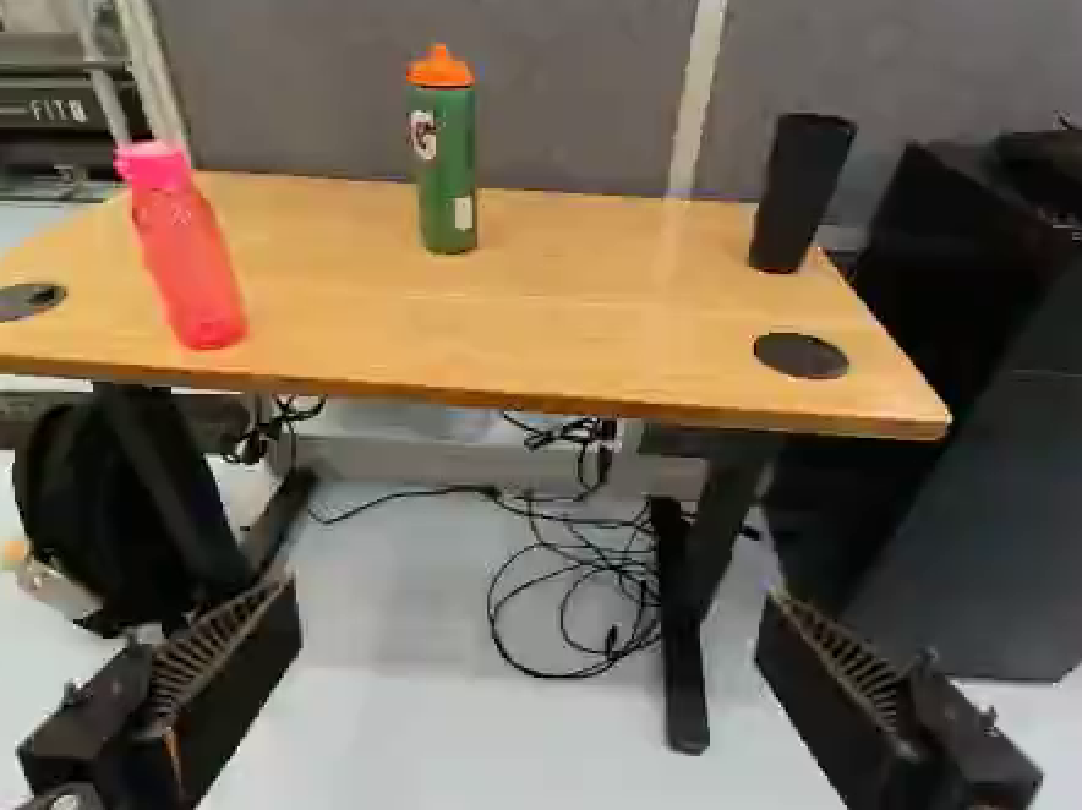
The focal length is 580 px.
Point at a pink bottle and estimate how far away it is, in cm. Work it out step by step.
Position in the image: (189, 260)
Edges: (144, 258), (221, 229)
Apparent size = sqrt((221 - 144)^2 + (258 - 229)^2) = 82 px
Physical size: about 7.3 cm
Distance from the camera = focal length * physical size / apparent size = 580 * 7.3 / 82 = 51.6 cm
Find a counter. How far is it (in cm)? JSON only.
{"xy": [507, 321], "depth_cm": 64.0}
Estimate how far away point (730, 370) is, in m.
0.58
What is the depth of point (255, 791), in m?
0.90
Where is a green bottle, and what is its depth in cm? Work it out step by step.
Position in the image: (449, 162)
Edges: (410, 148), (476, 148)
Apparent size = 476 - 410 = 66 px
Physical size: about 7.9 cm
Distance from the camera = focal length * physical size / apparent size = 580 * 7.9 / 66 = 69.4 cm
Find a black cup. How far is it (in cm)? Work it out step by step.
Position in the image: (801, 196)
Edges: (764, 186), (829, 200)
Apparent size = sqrt((829 - 764)^2 + (200 - 186)^2) = 66 px
Physical size: about 7.7 cm
Distance from the camera = focal length * physical size / apparent size = 580 * 7.7 / 66 = 67.7 cm
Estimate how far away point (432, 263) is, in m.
0.75
